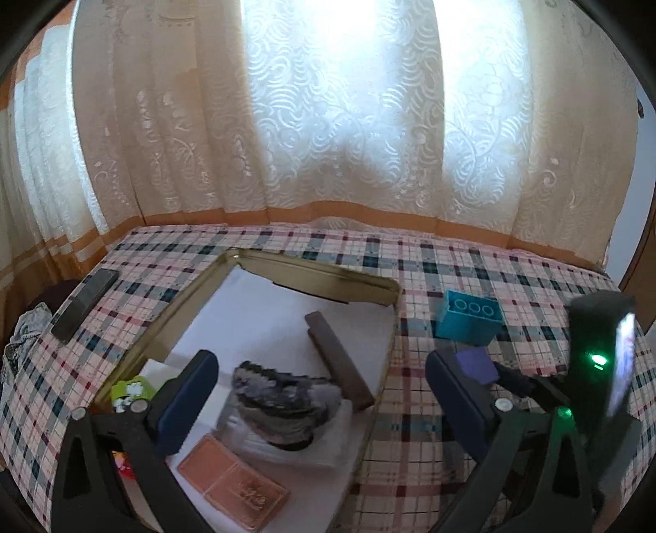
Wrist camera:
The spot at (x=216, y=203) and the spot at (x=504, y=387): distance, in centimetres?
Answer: 49.1 cm
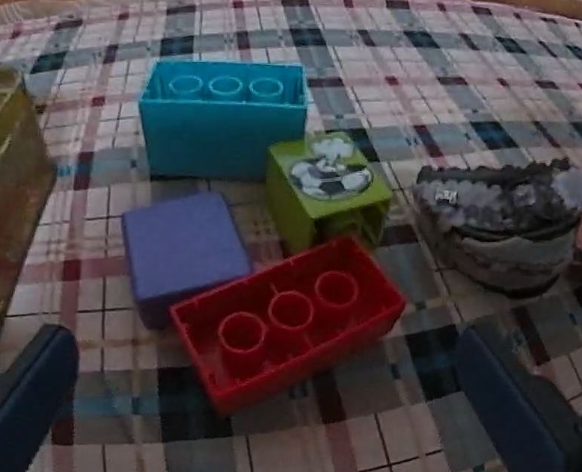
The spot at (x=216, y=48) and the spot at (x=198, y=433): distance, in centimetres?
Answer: 22.1 cm
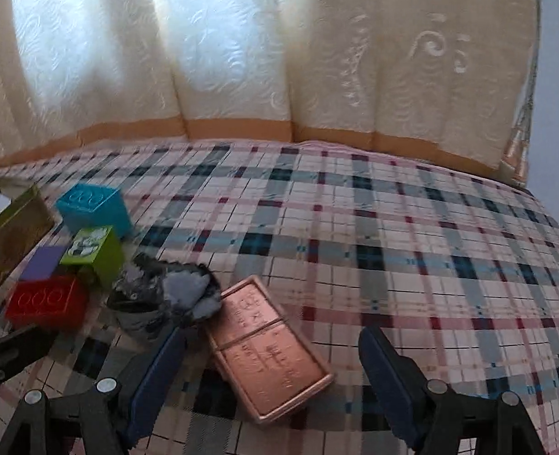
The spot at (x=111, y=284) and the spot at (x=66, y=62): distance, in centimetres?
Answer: 39.6 cm
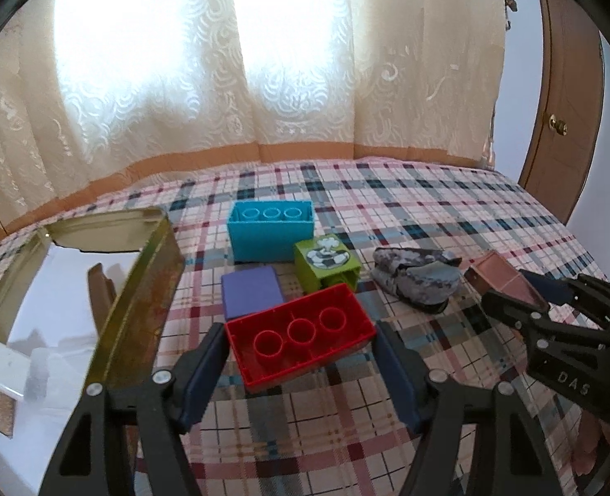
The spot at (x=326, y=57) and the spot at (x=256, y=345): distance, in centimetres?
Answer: 33.4 cm
